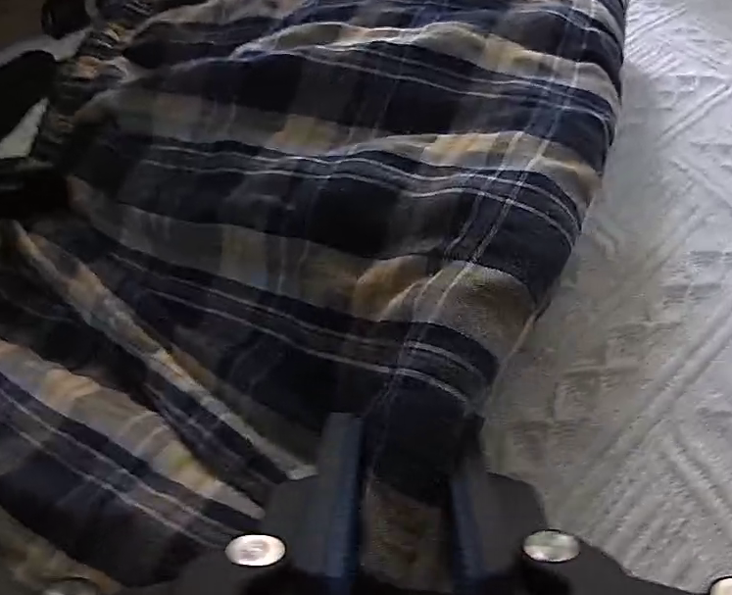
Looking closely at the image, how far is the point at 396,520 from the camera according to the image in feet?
0.337

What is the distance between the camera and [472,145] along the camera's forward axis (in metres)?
0.141

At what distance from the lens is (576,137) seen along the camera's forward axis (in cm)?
13.9

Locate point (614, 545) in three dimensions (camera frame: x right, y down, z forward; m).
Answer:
(0.048, 0.049, 0.105)

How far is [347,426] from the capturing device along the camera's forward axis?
0.107m

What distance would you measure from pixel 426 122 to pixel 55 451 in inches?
4.93

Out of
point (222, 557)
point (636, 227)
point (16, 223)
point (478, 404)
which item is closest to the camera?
point (222, 557)

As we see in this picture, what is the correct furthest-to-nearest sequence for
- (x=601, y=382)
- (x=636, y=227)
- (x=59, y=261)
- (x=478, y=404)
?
1. (x=59, y=261)
2. (x=636, y=227)
3. (x=601, y=382)
4. (x=478, y=404)

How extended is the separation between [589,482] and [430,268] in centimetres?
5.6

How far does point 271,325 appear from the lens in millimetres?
141

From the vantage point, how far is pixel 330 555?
0.076 m

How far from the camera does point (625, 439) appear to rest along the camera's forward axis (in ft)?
0.395

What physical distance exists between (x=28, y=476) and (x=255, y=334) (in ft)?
0.217

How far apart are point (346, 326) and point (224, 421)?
1.38 inches

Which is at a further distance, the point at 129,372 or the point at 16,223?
the point at 16,223

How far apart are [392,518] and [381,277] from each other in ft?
0.165

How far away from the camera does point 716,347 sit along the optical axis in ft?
0.425

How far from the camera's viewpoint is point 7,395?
142mm

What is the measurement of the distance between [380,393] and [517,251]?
0.040m

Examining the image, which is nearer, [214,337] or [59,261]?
[214,337]

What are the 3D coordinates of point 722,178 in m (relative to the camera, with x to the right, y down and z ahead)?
(0.116, -0.038, 0.169)

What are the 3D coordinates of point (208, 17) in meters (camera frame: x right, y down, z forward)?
(-0.066, -0.114, 0.223)

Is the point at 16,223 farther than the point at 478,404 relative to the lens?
Yes
